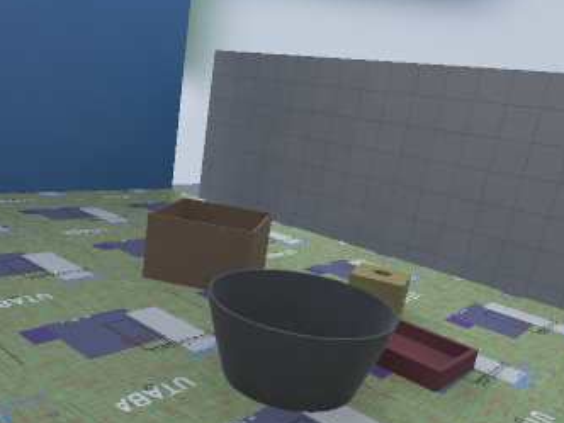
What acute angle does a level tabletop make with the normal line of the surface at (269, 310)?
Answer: approx. 17°
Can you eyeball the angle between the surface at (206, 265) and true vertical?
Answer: approx. 0°
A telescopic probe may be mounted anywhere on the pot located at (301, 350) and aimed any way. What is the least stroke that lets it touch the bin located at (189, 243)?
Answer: approx. 11.1cm
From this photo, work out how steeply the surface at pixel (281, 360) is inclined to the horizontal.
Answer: approx. 73°
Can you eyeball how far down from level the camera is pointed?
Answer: approx. 10°
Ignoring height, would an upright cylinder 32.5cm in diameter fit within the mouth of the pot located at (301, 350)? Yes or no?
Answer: no
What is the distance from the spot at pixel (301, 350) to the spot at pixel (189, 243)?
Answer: approx. 30.2cm
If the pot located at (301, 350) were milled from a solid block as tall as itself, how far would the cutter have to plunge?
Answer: approx. 6.8cm
